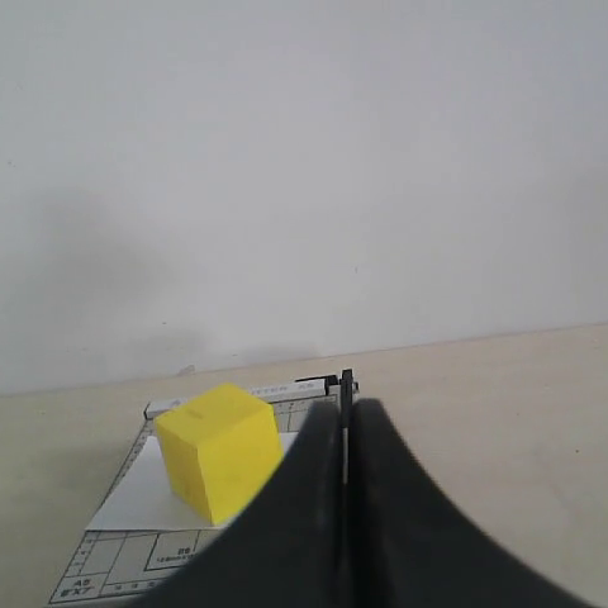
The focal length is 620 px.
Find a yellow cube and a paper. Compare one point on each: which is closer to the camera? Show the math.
Yellow cube: at (221, 449), depth ≈ 41.3 cm
Paper: at (142, 503), depth ≈ 45.5 cm
Comparison: 41.3 < 45.5
Closer to the camera: yellow cube
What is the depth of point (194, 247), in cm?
68.0
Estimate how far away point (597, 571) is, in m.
0.388
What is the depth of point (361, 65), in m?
0.609
